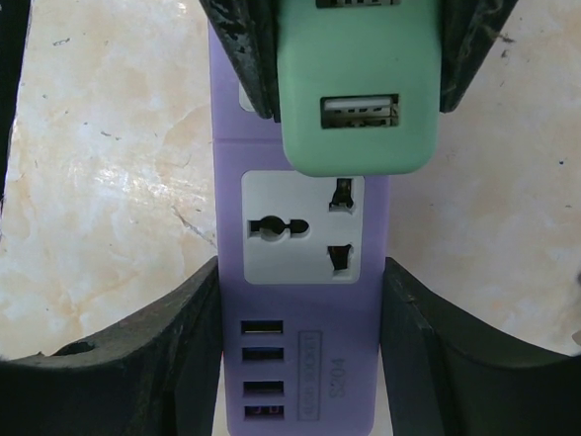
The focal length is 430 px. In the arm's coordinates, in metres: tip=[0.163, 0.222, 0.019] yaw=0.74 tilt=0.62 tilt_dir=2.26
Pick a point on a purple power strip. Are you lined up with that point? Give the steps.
Purple power strip: at (302, 396)
Spot straight below the gripper: (307, 260)
Error right in the picture ~ -0.001 m
Error up in the picture ~ -0.034 m
Picture right, in the arm's axes = (cos(yaw), sin(yaw)) = (cos(0.74), sin(0.74)) = (0.738, 0.674)
Picture up, in the arm's axes = (-sin(yaw), cos(yaw)) = (-0.674, 0.738)
Move = error right * picture right + error up * picture up = -0.001 * (0.738, 0.674) + (-0.034) * (-0.674, 0.738) = (0.022, -0.026) m
Goal = tip + move = (0.163, 0.222) + (0.022, -0.026) = (0.185, 0.196) m
Distance to move = sqrt(0.022**2 + (-0.026)**2) = 0.034 m
Lined up (within 0.02 m)? 0.034 >= 0.02, so no
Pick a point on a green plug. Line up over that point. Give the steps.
Green plug: at (359, 69)
Spot straight below the gripper: (307, 260)
Error right in the picture ~ 0.006 m
Error up in the picture ~ 0.060 m
Picture right, in the arm's axes = (cos(yaw), sin(yaw)) = (cos(0.74), sin(0.74)) = (0.738, 0.674)
Picture up, in the arm's axes = (-sin(yaw), cos(yaw)) = (-0.674, 0.738)
Move = error right * picture right + error up * picture up = 0.006 * (0.738, 0.674) + 0.060 * (-0.674, 0.738) = (-0.036, 0.048) m
Goal = tip + move = (0.163, 0.222) + (-0.036, 0.048) = (0.127, 0.270) m
Distance to move = sqrt((-0.036)**2 + 0.048**2) = 0.060 m
Lined up already (within 0.02 m)? 0.060 >= 0.02, so no
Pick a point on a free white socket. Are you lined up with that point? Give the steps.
Free white socket: at (299, 226)
Spot straight below the gripper: (307, 260)
Error right in the picture ~ -0.002 m
Error up in the picture ~ 0.021 m
Picture right, in the arm's axes = (cos(yaw), sin(yaw)) = (cos(0.74), sin(0.74)) = (0.738, 0.674)
Picture up, in the arm's axes = (-sin(yaw), cos(yaw)) = (-0.674, 0.738)
Move = error right * picture right + error up * picture up = -0.002 * (0.738, 0.674) + 0.021 * (-0.674, 0.738) = (-0.016, 0.014) m
Goal = tip + move = (0.163, 0.222) + (-0.016, 0.014) = (0.147, 0.236) m
Distance to move = sqrt((-0.016)**2 + 0.014**2) = 0.021 m
Lined up (within 0.02 m)? 0.021 >= 0.02, so no
